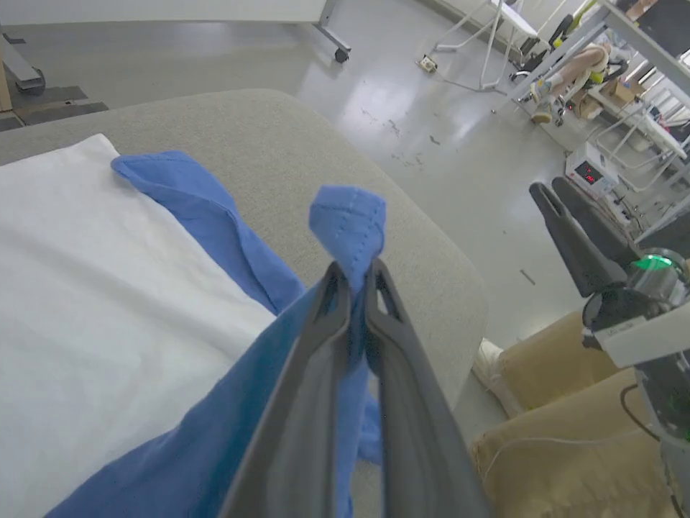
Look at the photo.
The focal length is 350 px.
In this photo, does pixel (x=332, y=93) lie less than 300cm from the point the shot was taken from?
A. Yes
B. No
A. Yes
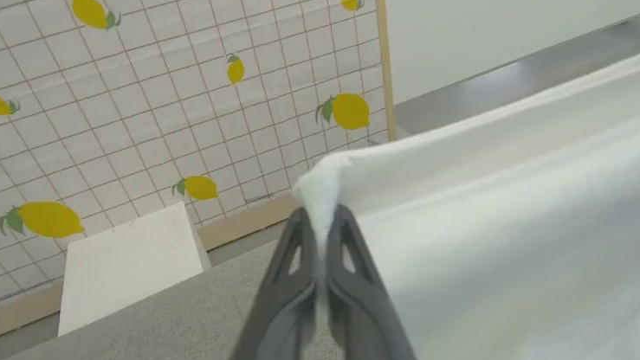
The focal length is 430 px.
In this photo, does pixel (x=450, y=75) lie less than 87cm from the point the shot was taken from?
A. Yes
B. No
B. No
